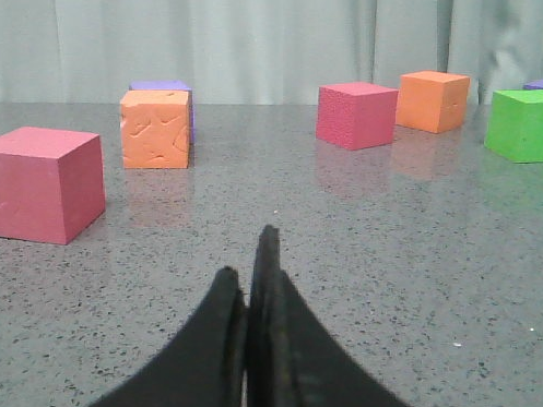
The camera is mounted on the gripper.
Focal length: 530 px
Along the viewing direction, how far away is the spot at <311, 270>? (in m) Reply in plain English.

0.334 m from the camera.

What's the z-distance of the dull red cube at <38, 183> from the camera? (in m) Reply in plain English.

Close to 0.340 m.

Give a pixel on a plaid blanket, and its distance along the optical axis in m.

I can't tell, because I don't see any plaid blanket.

